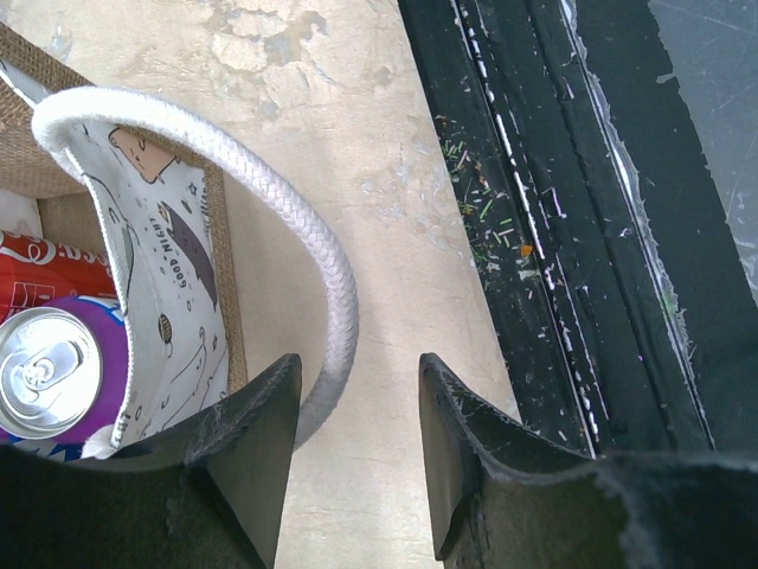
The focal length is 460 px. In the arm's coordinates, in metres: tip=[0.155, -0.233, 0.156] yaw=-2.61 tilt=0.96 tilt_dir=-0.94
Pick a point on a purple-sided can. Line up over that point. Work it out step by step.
Purple-sided can: at (64, 352)
Spot straight below the gripper: (403, 356)
Error right in the image ≈ -0.128 m
Error up in the image ≈ 0.003 m
Image right, in the arm's axes = (cos(yaw), sin(yaw)) = (cos(-2.61), sin(-2.61)) = (-0.862, -0.507)
Image up, in the arm's axes = (-sin(yaw), cos(yaw)) = (0.507, -0.862)
Move = error right × image right + error up × image up = -0.128 × (-0.862, -0.507) + 0.003 × (0.507, -0.862) = (0.112, 0.062) m
Goal = tip + move = (0.155, -0.233) + (0.112, 0.062) = (0.267, -0.171) m
Distance to move = √(0.112² + 0.062²) = 0.128 m
Lined up before the move (within 0.02 m)? 0.128 ≥ 0.02, so no
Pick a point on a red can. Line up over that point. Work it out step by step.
Red can: at (40, 272)
Spot straight below the gripper: (403, 356)
Error right in the image ≈ -0.170 m
Error up in the image ≈ 0.042 m
Image right, in the arm's axes = (cos(yaw), sin(yaw)) = (cos(-2.61), sin(-2.61)) = (-0.862, -0.507)
Image up, in the arm's axes = (-sin(yaw), cos(yaw)) = (0.507, -0.862)
Move = error right × image right + error up × image up = -0.170 × (-0.862, -0.507) + 0.042 × (0.507, -0.862) = (0.168, 0.050) m
Goal = tip + move = (0.155, -0.233) + (0.168, 0.050) = (0.323, -0.183) m
Distance to move = √(0.168² + 0.050²) = 0.175 m
Lined up before the move (within 0.02 m)? 0.175 ≥ 0.02, so no
